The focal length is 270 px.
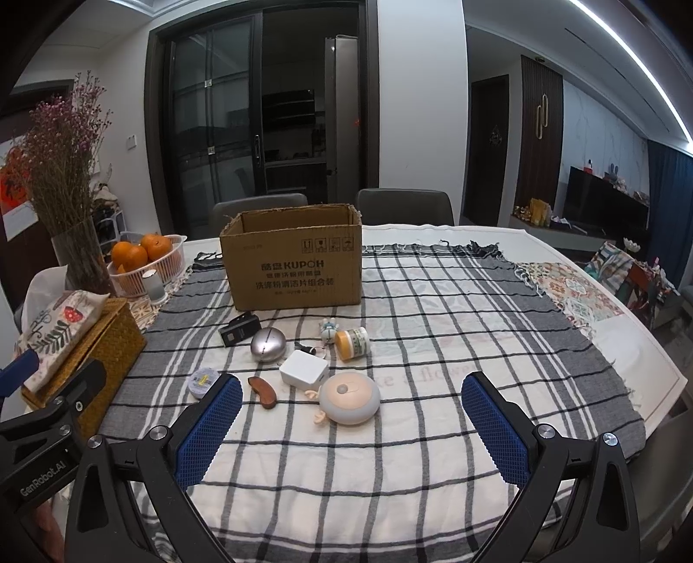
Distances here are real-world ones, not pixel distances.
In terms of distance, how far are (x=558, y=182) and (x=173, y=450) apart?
362.3 centimetres

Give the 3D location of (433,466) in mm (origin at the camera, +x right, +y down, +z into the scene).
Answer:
(88, 178, 233)

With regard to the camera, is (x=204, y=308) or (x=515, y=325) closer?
(x=515, y=325)

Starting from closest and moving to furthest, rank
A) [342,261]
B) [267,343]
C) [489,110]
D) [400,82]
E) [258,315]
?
1. [267,343]
2. [342,261]
3. [258,315]
4. [400,82]
5. [489,110]

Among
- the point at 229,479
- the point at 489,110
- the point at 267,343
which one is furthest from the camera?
the point at 489,110

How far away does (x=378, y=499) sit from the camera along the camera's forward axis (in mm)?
206

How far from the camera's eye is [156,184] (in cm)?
138.2

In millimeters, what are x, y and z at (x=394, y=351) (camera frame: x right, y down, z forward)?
(64, 78, 386)

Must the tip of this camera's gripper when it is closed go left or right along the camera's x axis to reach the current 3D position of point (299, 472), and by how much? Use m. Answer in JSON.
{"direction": "left", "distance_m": 0.054}

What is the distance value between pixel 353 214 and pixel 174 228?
1826 millimetres

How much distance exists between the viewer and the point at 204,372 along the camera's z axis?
321 millimetres

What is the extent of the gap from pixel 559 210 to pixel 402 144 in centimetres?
245.2

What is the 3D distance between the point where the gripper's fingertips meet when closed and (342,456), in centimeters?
18.0

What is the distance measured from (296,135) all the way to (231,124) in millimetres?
1731

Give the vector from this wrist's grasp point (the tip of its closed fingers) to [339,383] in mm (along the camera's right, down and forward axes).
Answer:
(-14, 62, 169)

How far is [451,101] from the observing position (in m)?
1.273

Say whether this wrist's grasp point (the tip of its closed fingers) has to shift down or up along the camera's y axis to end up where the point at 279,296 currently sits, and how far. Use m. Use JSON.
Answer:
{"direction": "up", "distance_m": 0.040}

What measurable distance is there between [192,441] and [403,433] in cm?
26.0

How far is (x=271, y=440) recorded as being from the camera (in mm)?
263

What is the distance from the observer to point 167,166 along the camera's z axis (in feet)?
4.622

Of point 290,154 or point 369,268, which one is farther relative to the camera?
point 290,154

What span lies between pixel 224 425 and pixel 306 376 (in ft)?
0.784

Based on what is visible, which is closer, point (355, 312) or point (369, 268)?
point (355, 312)

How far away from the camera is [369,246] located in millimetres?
715

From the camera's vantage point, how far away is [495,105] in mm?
2328

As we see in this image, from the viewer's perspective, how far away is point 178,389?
0.312 m

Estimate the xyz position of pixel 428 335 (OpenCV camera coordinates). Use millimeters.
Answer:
(124, 60, 412)
